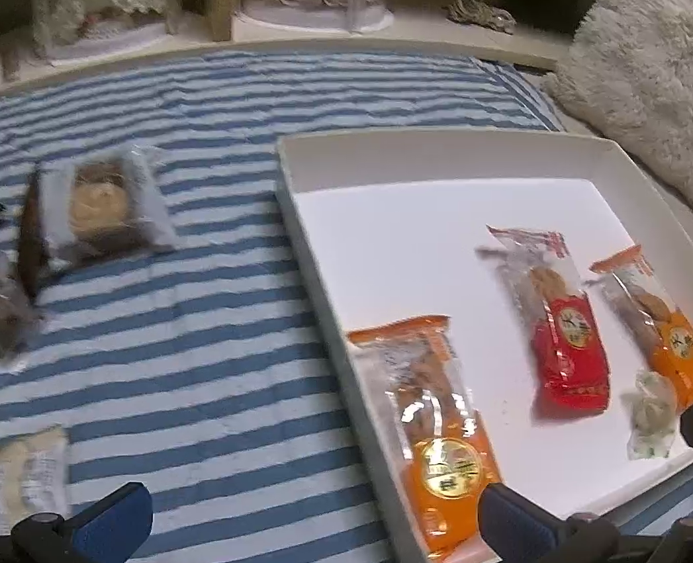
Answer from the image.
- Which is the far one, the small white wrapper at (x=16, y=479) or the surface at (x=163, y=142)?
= surface at (x=163, y=142)
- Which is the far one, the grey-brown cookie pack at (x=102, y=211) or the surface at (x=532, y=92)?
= surface at (x=532, y=92)
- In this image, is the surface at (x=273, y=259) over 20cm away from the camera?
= yes
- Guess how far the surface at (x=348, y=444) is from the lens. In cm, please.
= 25.2
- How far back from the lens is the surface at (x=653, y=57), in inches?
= 18.1
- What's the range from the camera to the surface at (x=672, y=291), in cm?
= 37.5
